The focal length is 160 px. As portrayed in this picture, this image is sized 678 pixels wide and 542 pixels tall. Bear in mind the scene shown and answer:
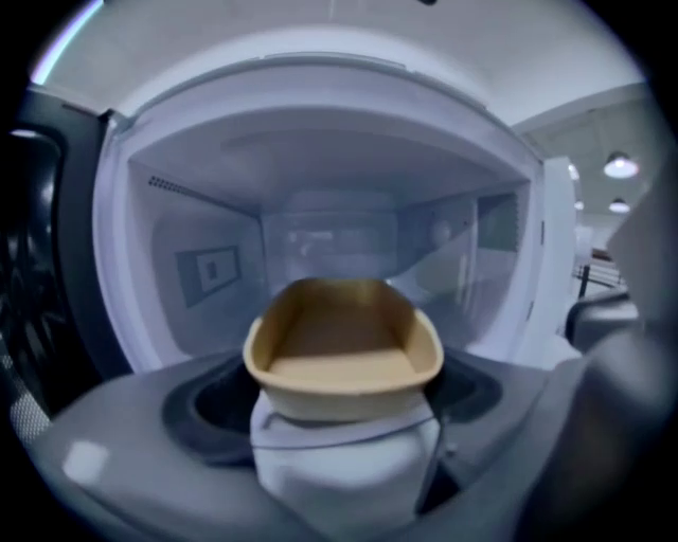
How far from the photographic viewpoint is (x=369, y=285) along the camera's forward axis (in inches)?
6.26

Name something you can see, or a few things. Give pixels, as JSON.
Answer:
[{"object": "tan food container", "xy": [342, 344]}]

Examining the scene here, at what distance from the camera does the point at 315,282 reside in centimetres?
16.5
